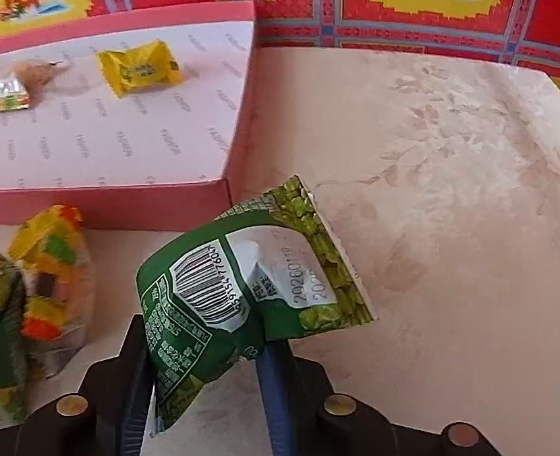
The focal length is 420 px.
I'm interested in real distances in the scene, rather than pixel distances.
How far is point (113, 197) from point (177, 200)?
0.026 m

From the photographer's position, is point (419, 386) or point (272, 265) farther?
point (419, 386)

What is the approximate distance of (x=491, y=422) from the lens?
0.121 metres

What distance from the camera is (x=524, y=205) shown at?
17.4 centimetres

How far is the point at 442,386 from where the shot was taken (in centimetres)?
13.1

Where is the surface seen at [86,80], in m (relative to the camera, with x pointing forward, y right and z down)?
(0.252, -0.132, -0.103)

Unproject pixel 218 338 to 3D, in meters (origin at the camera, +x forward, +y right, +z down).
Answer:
(0.092, -0.014, 0.025)

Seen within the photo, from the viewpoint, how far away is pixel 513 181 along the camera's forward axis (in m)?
0.184

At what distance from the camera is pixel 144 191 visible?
0.151m

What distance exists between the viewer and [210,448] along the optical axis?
0.121 metres

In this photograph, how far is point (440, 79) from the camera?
239 millimetres

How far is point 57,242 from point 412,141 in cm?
17.1

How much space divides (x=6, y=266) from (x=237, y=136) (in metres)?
0.106

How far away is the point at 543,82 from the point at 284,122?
0.647 ft

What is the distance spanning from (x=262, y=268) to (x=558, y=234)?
0.154m

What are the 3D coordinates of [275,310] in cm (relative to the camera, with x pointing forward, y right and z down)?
(9.4, -0.1, 1.9)

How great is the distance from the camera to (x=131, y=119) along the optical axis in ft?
0.729

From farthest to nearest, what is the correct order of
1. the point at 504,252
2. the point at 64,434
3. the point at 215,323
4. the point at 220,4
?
1. the point at 220,4
2. the point at 504,252
3. the point at 215,323
4. the point at 64,434

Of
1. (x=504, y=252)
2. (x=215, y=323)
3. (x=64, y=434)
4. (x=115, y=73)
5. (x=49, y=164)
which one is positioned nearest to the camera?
(x=64, y=434)

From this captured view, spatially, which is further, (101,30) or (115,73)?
(101,30)

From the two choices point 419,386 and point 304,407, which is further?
point 419,386

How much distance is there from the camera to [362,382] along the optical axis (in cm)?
13.4

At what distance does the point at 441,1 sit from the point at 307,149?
156 millimetres
